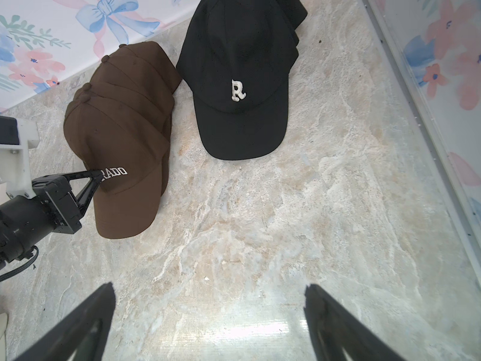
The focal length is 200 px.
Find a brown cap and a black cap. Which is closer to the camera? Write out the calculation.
Brown cap: at (118, 113), depth ≈ 33.2 cm
Black cap: at (238, 55), depth ≈ 29.8 cm
Comparison: 29.8 < 33.2
Closer: black cap
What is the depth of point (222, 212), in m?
0.379
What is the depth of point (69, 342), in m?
0.066
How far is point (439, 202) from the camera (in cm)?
29.3
